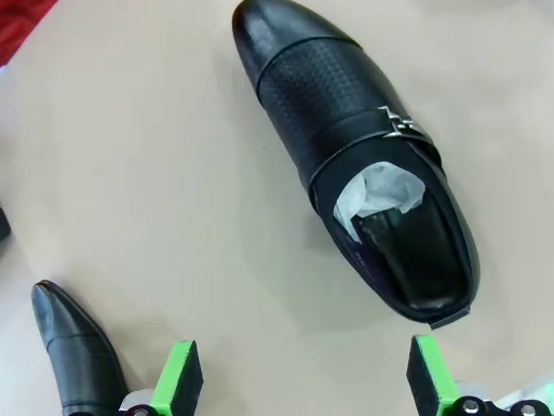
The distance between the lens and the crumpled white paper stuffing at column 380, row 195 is 9.2 inches.
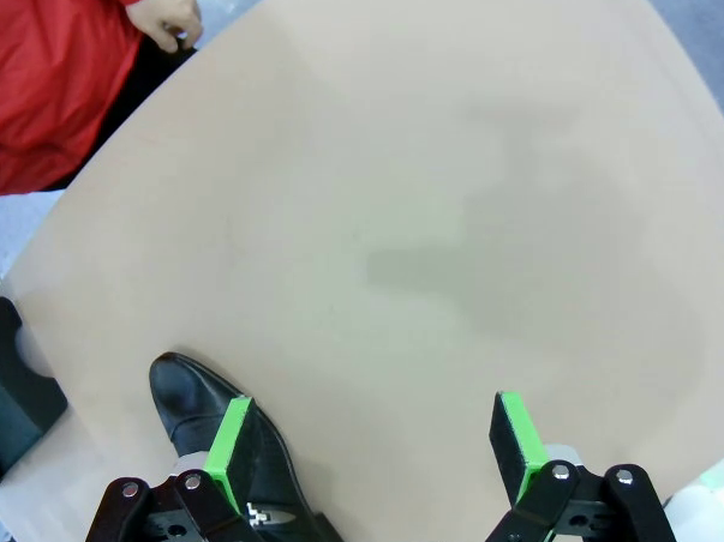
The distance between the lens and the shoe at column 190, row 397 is 13.4 inches.
